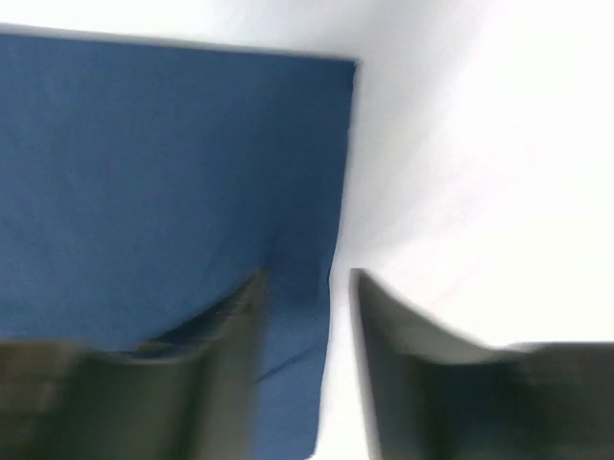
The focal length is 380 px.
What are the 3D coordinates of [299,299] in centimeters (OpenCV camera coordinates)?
(-0.5, 3.1, 17.4)

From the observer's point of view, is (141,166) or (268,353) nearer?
(141,166)

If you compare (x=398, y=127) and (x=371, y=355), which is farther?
(x=398, y=127)

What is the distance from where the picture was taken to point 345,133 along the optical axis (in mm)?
150

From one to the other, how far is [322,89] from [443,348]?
0.106 meters

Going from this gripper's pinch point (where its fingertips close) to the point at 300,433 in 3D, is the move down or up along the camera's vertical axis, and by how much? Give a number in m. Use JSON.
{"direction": "down", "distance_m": 0.094}

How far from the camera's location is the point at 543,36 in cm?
14.9

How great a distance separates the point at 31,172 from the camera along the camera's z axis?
0.135 m

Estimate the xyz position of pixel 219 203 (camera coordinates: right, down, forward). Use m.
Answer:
(-0.037, -0.012, 0.152)

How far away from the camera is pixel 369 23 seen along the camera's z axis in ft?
0.449

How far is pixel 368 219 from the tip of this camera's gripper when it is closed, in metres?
0.039

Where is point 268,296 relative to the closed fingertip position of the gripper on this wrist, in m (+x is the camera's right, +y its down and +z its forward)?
(-0.017, 0.010, 0.005)

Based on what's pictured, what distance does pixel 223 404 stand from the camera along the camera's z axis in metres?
0.075

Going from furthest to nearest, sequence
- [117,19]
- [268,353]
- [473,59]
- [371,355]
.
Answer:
[268,353], [473,59], [117,19], [371,355]

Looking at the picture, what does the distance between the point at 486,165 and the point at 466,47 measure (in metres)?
0.050

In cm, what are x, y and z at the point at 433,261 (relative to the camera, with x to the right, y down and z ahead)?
(5.9, 1.4, 18.0)

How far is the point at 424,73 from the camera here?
0.147 meters

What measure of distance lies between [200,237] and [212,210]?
0.013 m

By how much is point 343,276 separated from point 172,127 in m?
0.096

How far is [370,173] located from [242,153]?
5.4cm

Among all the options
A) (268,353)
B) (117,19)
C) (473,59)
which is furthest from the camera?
(268,353)

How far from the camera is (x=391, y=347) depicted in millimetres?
75

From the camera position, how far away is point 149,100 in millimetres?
134

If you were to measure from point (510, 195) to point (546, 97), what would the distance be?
44 mm

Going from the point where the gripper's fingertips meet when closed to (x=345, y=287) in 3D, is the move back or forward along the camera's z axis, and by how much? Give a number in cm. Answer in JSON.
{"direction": "forward", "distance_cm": 2.7}

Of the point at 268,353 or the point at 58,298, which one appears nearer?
the point at 58,298

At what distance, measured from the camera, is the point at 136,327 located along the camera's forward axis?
164mm
